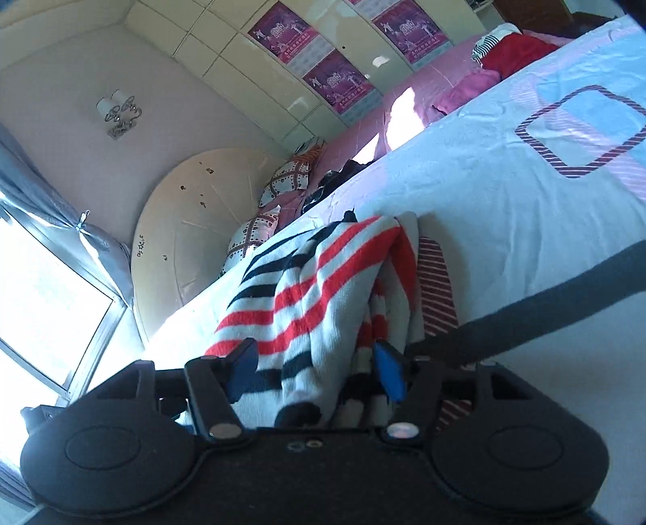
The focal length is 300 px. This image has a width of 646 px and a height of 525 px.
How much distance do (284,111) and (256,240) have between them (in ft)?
5.19

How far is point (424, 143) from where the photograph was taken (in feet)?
1.05

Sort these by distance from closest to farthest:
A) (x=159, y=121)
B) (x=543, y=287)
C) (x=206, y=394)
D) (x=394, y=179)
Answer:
(x=206, y=394), (x=543, y=287), (x=394, y=179), (x=159, y=121)

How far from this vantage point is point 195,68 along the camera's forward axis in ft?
6.68

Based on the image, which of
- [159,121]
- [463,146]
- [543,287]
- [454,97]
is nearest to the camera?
[543,287]

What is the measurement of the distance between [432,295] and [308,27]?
96.77 inches

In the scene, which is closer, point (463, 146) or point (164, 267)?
point (463, 146)

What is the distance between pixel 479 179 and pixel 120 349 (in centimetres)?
144.0

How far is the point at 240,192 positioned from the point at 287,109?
98.9 cm

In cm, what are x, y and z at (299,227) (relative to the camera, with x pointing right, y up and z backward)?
(-2.8, 7.2, -45.5)

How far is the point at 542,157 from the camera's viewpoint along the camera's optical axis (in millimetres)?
170

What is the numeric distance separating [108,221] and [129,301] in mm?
464

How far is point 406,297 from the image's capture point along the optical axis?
19.2cm

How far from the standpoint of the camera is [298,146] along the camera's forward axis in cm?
253.5

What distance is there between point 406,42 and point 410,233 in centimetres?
235.0

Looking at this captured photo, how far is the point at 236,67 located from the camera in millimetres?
2029

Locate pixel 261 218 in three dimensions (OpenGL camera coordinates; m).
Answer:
(-0.274, 0.275, -1.433)

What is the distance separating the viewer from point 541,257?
13.9 centimetres

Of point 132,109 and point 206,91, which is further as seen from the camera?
point 206,91

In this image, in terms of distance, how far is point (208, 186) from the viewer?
1.73 m

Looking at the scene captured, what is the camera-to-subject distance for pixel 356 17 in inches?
63.89

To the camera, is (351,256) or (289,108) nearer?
(351,256)

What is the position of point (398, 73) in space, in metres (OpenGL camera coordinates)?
(0.627, 1.568, -1.904)
